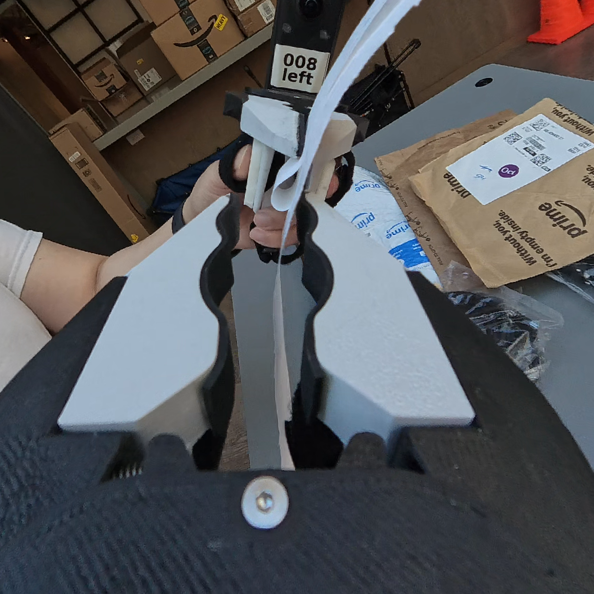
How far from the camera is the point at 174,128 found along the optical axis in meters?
2.535

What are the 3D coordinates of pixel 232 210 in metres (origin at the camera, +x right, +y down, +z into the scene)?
(-0.021, -0.030, 0.122)

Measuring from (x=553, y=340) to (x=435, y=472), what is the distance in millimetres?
453

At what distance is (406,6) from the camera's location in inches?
3.69

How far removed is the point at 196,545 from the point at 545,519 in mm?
45

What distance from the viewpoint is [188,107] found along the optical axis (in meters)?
2.465

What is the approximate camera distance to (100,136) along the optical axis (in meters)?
2.266

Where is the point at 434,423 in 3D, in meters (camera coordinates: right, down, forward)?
(0.021, 0.019, 0.070)

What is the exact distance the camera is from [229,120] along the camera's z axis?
2.581 metres

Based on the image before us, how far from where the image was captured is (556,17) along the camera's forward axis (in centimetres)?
238.4

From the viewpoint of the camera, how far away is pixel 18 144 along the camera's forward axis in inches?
85.87

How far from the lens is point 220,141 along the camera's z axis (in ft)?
8.687

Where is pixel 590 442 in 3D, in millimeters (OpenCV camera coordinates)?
(248, 115, 383)

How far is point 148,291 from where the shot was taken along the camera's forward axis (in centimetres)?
8.8

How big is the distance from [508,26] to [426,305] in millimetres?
3429

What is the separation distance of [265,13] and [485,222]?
7.121ft
